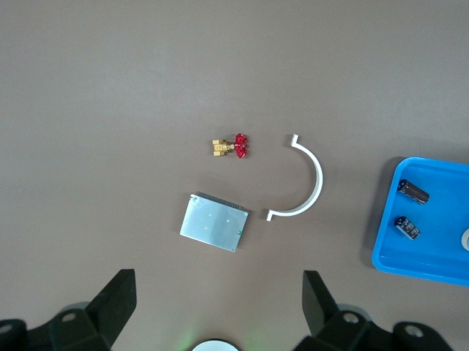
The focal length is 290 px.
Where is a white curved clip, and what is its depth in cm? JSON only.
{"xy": [292, 212], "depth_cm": 62.7}
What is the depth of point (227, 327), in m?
0.713
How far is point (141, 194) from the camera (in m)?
0.662
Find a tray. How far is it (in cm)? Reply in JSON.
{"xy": [435, 256], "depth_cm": 64.9}
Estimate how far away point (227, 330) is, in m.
0.715
